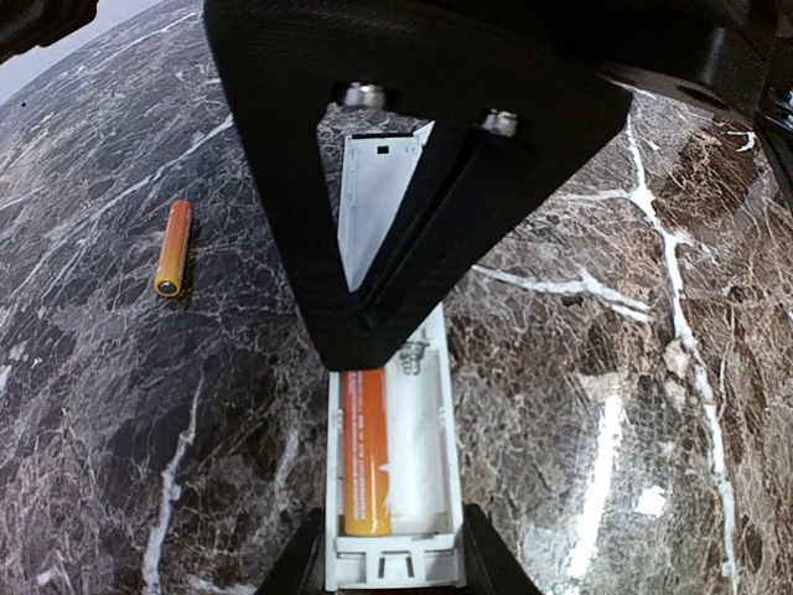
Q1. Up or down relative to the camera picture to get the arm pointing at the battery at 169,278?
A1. Up.

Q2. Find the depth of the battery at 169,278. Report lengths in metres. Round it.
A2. Around 0.14 meters.

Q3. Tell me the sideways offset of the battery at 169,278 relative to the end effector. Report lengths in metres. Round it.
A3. Left 0.08 meters.

